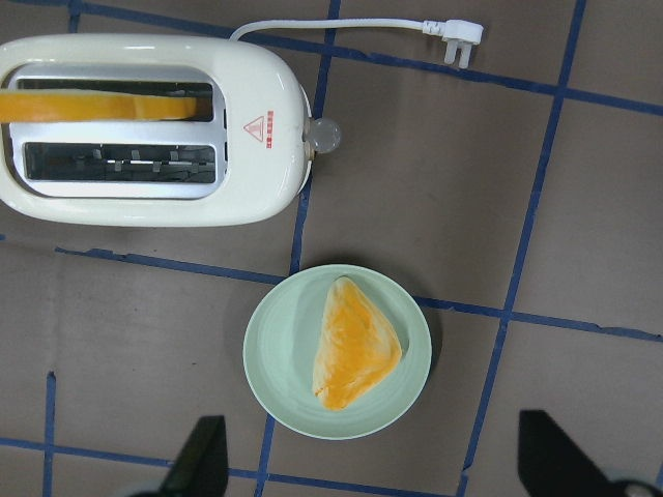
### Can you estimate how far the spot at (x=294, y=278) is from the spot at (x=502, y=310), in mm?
Approximately 229 mm

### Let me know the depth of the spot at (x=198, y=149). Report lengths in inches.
Approximately 13.2 in

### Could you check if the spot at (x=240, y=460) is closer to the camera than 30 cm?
No

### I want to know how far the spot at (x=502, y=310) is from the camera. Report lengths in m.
Approximately 0.522 m

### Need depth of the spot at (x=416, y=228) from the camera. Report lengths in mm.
Approximately 501 mm

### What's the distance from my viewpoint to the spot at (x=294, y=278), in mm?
Approximately 492 mm

